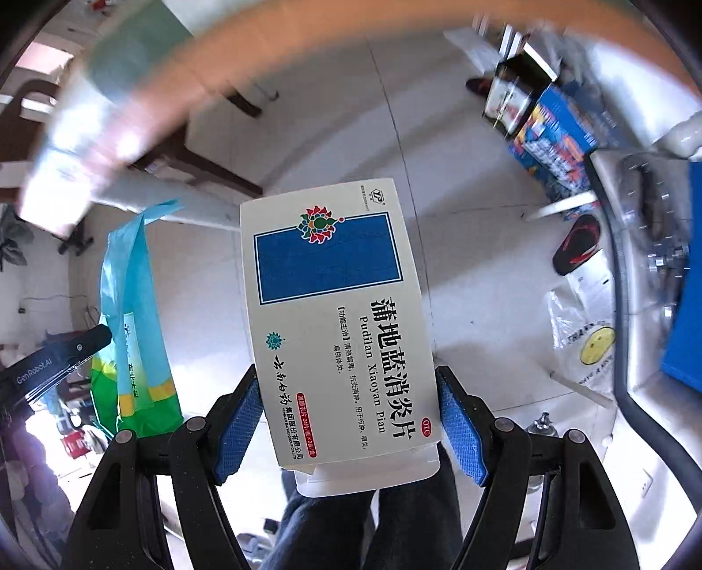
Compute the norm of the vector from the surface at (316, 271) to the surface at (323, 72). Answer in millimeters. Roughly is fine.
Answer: 1048 millimetres.
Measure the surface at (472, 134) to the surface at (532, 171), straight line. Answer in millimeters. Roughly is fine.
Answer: 213 millimetres.
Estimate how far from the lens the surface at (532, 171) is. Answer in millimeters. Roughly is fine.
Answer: 621 millimetres.
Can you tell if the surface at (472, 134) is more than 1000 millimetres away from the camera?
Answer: No.
